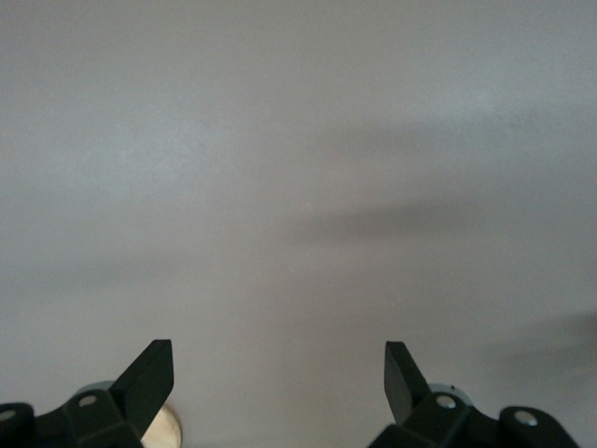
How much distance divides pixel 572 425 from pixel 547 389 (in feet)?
0.228

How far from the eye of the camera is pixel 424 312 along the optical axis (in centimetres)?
44.2

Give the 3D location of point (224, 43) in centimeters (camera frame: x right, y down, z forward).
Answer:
(-7.9, -18.9, 36.8)

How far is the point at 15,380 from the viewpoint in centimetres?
44.4

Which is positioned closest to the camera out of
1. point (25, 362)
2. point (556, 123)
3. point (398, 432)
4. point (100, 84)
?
point (398, 432)

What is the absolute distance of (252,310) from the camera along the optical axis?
433 mm

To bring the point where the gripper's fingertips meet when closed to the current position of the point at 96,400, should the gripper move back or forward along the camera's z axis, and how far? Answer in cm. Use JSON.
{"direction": "back", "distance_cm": 6.0}

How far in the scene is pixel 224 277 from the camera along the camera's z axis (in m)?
0.423

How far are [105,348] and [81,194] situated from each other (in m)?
0.189

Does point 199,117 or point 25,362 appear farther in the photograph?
point 25,362

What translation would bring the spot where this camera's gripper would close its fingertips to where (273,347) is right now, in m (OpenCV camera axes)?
(-0.024, 0.085, 0.281)

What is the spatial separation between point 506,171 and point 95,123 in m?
0.454

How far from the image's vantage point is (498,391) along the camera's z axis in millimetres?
471

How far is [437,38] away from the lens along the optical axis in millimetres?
375

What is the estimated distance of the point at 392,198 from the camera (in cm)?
41.0

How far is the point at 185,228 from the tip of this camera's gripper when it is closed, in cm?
28.0

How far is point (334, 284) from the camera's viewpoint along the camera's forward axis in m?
0.429

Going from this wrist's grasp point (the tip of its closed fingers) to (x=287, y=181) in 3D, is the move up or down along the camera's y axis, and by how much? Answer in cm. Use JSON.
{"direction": "up", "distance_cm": 11.4}

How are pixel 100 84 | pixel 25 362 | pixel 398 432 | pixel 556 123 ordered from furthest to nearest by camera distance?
pixel 25 362 → pixel 556 123 → pixel 100 84 → pixel 398 432

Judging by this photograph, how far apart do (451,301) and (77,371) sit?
46.8 cm

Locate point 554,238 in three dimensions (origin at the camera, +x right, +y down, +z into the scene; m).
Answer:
(0.302, 0.012, 0.428)

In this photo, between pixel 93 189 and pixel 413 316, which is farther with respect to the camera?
pixel 413 316

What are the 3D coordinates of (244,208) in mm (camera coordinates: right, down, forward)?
(-63, -22, 406)

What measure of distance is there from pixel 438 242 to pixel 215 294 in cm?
27.0

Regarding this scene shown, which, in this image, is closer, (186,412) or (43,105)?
(43,105)

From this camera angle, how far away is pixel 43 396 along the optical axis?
1.479 ft

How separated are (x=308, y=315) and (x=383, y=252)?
0.118 metres
